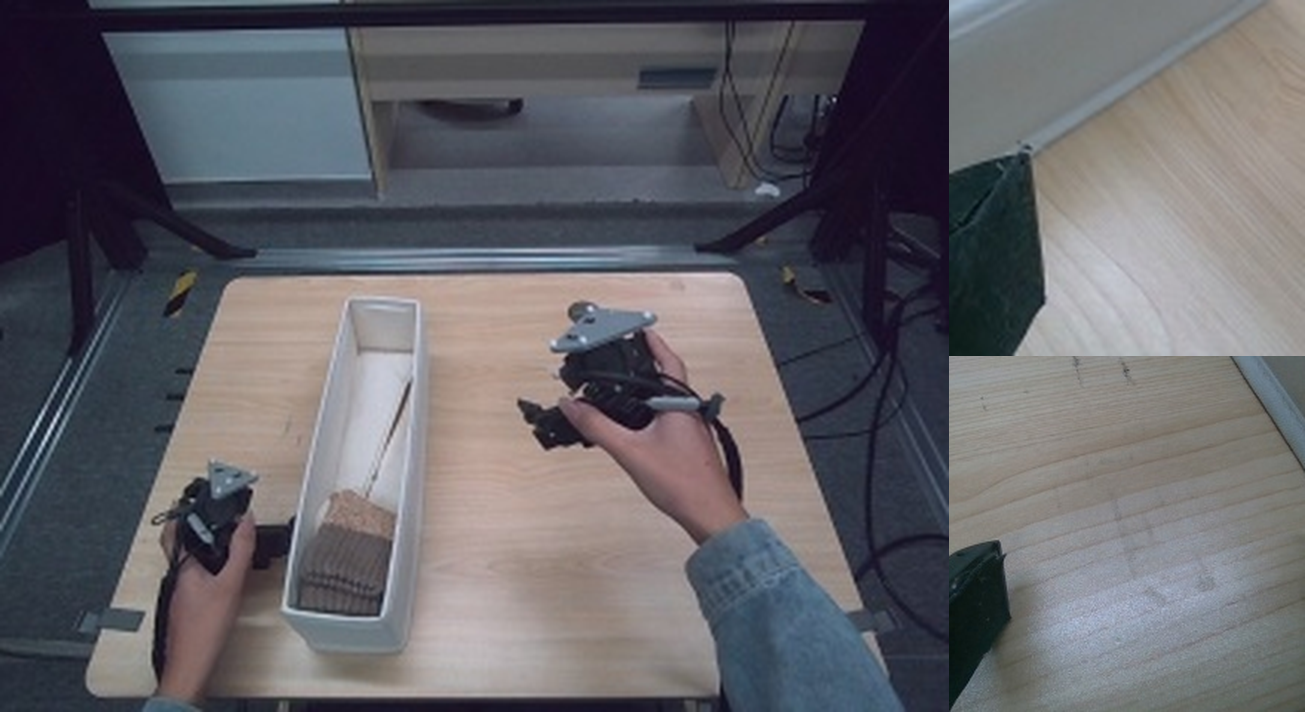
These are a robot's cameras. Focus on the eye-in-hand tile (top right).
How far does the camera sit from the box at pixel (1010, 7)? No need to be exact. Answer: 24 cm
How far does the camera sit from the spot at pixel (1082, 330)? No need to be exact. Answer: 28 cm
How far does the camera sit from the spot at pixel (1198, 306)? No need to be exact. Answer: 29 cm
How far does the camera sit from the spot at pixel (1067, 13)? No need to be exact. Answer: 26 cm
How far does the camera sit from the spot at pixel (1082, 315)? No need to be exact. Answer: 29 cm
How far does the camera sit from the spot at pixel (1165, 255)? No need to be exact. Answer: 30 cm
